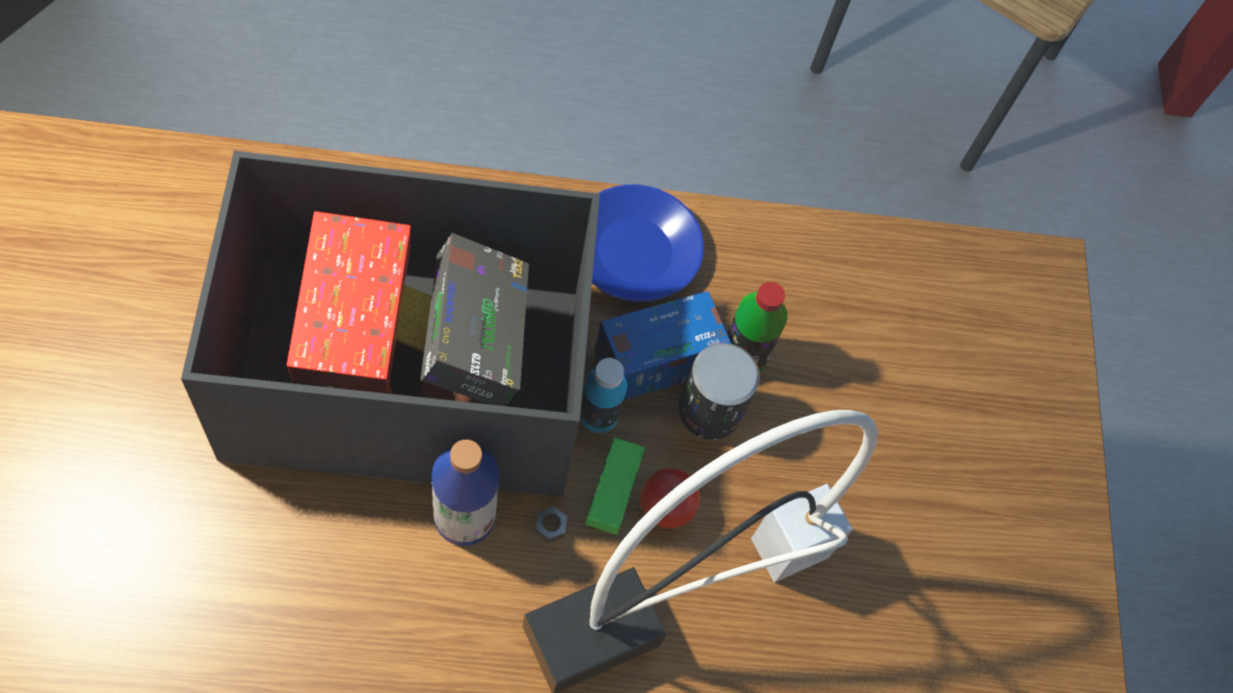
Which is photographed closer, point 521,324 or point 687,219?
point 521,324

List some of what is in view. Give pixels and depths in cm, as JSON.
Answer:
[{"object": "box", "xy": [661, 342], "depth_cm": 151.7}]

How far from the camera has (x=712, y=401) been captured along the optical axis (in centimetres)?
146.2

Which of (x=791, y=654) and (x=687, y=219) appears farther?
(x=687, y=219)

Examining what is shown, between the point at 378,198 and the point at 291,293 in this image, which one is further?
the point at 291,293

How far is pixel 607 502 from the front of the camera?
1484 mm

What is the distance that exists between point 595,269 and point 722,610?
43.1cm

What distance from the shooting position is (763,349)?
1.533 metres

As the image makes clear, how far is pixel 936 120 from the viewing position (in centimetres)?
288.7

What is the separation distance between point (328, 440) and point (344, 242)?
20.5 cm

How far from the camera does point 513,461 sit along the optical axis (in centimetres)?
142.1

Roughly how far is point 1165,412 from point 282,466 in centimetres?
184.1

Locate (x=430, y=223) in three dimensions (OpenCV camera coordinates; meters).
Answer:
(-0.205, -0.135, 1.491)

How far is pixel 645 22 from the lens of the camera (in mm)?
2916

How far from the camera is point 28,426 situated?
147.7 centimetres

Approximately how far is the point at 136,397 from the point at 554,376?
46.5 cm

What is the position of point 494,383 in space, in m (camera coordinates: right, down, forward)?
(-0.123, 0.038, 1.375)

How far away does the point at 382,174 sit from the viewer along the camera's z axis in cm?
140.8
